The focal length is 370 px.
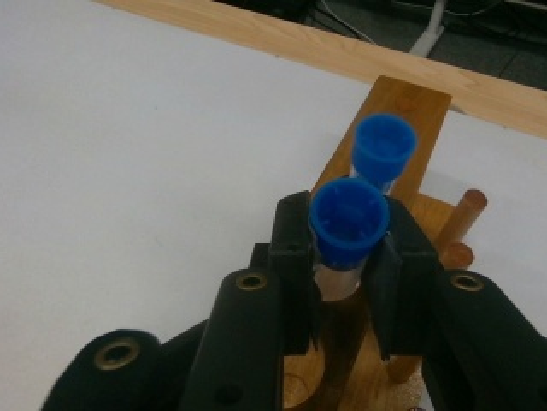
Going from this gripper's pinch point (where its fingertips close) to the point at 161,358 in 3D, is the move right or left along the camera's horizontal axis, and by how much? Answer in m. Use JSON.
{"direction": "left", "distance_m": 0.035}

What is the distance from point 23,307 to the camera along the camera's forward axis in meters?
0.204

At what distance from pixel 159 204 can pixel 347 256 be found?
0.601 feet

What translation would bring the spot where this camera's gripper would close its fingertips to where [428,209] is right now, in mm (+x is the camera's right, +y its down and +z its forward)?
(72, -4, 97)

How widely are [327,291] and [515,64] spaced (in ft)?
5.609

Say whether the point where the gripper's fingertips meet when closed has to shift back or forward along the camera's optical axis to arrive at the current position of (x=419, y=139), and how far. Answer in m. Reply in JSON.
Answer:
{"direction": "forward", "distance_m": 0.034}

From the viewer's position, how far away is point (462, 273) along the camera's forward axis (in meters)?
0.072

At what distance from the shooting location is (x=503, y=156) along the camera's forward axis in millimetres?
253

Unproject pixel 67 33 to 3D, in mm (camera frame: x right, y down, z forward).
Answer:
(-199, -167, 374)

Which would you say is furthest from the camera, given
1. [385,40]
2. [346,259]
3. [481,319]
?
[385,40]

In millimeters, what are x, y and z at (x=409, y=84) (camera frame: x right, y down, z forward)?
(63, -56, 167)

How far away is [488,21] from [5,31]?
183.3 cm

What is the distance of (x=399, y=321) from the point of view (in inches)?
3.00

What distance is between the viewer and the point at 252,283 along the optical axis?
0.073m

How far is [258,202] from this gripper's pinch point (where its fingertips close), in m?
0.129

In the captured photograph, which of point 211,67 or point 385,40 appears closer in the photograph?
point 211,67

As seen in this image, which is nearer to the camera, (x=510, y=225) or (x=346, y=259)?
(x=346, y=259)

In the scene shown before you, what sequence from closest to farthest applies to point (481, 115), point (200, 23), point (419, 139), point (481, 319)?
1. point (481, 319)
2. point (419, 139)
3. point (481, 115)
4. point (200, 23)

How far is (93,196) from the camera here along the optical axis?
0.247 meters

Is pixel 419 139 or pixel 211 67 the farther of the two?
pixel 211 67

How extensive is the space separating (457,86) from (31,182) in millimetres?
355

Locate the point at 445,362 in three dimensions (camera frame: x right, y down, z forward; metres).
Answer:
(0.032, 0.029, 0.066)

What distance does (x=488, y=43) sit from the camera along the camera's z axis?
1484 mm

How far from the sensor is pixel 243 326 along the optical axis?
60mm

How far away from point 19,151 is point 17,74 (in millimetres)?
103

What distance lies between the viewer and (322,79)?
314 mm

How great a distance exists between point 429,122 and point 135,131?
0.706 ft
